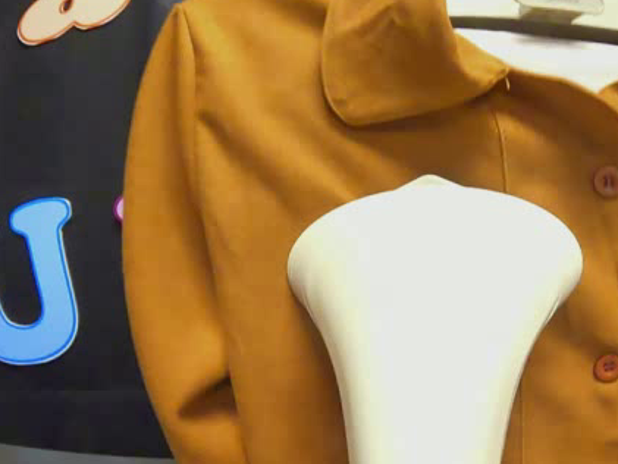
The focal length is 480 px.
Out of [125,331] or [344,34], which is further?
[125,331]

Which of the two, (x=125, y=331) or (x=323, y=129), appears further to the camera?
(x=125, y=331)

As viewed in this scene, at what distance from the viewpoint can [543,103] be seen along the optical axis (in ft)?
0.611

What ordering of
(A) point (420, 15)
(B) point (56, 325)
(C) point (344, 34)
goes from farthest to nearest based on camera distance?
(B) point (56, 325) > (C) point (344, 34) > (A) point (420, 15)

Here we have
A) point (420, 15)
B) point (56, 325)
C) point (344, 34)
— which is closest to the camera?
point (420, 15)

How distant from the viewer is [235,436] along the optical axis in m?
0.209

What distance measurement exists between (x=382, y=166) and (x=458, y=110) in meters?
0.043

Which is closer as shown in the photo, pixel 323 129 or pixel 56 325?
pixel 323 129

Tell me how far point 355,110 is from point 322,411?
0.502 feet

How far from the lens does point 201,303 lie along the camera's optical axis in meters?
0.216

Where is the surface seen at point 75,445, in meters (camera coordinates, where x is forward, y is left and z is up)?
(0.757, 0.477, -0.430)

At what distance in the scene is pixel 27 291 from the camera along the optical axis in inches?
29.23

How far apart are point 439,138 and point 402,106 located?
0.023 metres

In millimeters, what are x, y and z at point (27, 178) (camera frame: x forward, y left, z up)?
(733, 501, 122)

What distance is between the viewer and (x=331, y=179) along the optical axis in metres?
0.205

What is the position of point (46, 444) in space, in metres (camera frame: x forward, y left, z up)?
(0.753, 0.549, -0.432)

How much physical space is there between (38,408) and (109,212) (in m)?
0.442

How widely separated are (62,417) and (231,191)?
80.6 centimetres

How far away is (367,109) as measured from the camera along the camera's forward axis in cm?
20.0

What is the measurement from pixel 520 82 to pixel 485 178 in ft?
0.171

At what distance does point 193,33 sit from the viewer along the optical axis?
223 millimetres

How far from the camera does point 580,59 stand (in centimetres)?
19.1

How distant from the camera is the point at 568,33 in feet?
0.667
